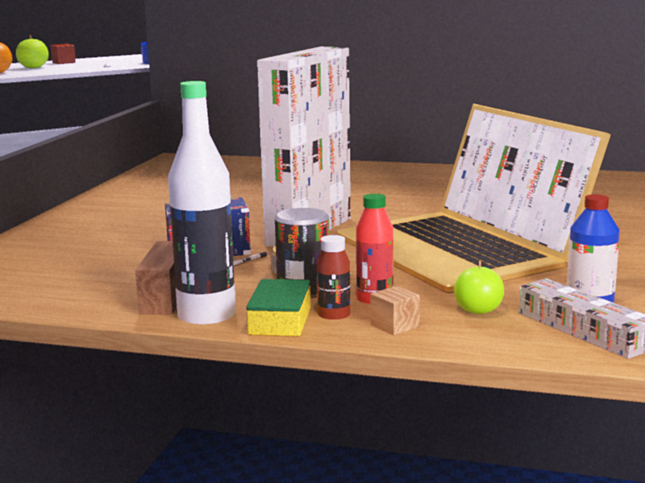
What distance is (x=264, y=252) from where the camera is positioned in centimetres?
148.1

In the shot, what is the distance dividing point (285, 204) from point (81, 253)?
33.1 centimetres

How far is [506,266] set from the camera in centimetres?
138.3

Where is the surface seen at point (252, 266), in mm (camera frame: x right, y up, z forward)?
(-104, -37, 1443)

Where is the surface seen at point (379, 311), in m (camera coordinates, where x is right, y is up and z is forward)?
(0.070, -0.086, 1.190)

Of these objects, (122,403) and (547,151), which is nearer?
(547,151)

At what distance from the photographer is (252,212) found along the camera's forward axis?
1733 millimetres

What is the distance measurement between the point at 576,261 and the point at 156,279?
1.793 ft

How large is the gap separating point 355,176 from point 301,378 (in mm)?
589

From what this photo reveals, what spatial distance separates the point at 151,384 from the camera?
2.257m

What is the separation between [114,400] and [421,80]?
94.9cm

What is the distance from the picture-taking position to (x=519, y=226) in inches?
58.79

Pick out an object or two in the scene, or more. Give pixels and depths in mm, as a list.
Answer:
- laptop (502,200): 1536 mm
- bottle (201,218): 1186 mm

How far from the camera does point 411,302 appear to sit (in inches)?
46.61

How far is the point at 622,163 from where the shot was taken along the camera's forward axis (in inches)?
77.61

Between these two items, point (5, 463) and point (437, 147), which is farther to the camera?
point (437, 147)

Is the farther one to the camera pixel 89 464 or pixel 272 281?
pixel 89 464

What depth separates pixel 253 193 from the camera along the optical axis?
6.104ft
